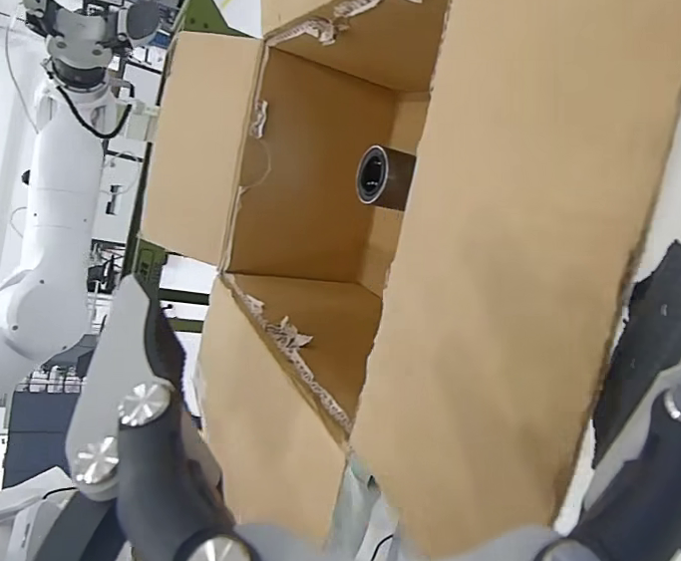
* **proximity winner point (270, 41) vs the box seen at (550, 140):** The box seen at (550, 140).
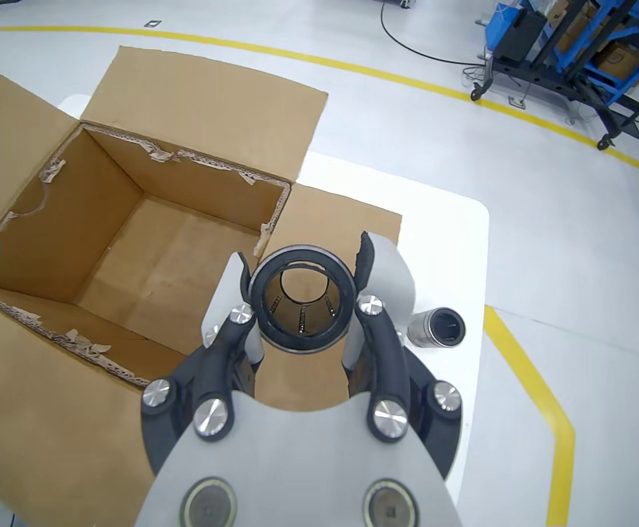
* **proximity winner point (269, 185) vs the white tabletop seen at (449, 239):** Point (269, 185).
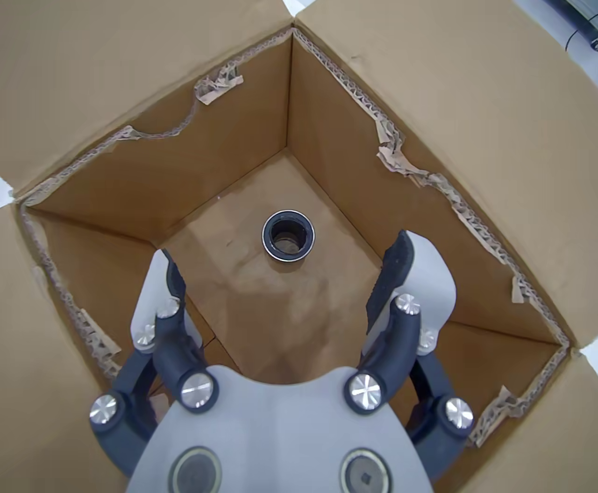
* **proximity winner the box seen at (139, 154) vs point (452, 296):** Point (452, 296).
